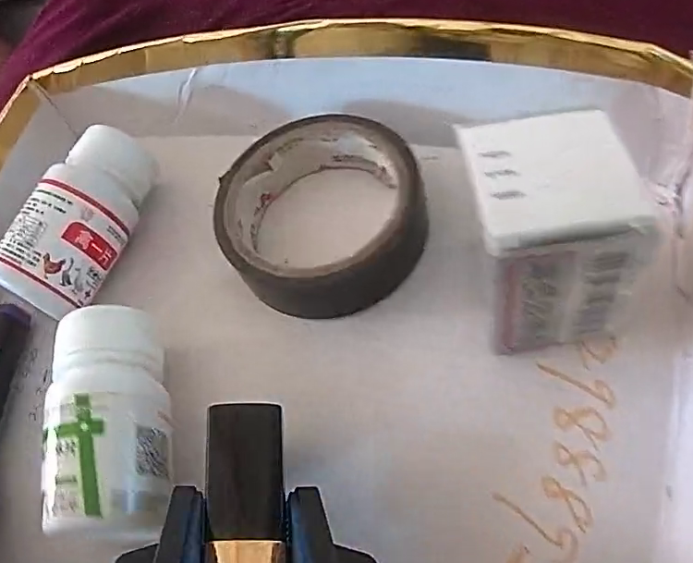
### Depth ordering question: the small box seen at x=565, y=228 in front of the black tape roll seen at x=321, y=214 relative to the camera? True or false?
true

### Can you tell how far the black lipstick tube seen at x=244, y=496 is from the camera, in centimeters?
It's 10.8 cm away.

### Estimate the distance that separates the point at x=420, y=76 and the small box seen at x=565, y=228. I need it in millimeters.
Around 74 mm.

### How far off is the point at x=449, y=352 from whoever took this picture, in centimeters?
Approximately 13.9 cm.

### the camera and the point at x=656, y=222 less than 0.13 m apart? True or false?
true

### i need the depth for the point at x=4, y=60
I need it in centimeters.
Its depth is about 103.5 cm.

